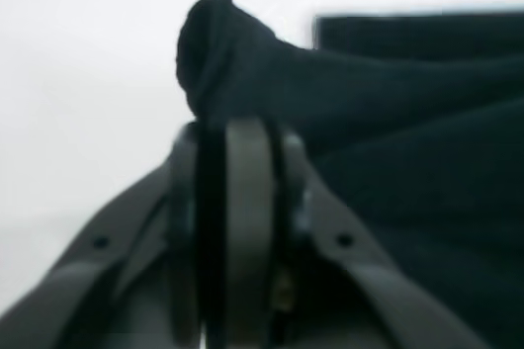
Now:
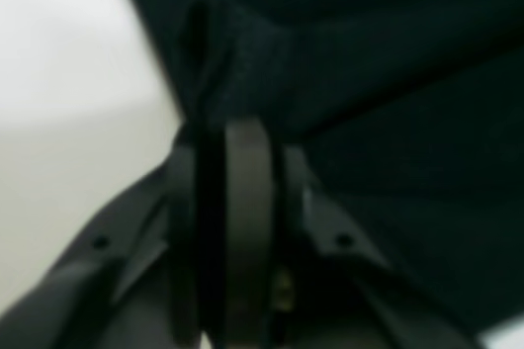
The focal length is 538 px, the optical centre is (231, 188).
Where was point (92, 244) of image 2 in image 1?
on the gripper
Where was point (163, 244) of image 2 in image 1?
on the gripper
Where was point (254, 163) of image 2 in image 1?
on the gripper
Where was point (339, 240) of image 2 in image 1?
on the gripper
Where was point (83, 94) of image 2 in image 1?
out of view
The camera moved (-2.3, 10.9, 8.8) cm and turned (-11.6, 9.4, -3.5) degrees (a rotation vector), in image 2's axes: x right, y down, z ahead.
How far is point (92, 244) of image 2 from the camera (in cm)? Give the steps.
In image 1: it moves with the camera, so can't triangulate
Estimated depth: about 8.9 cm
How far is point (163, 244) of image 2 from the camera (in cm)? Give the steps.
In image 1: it moves with the camera, so can't triangulate
Estimated depth: about 9.0 cm
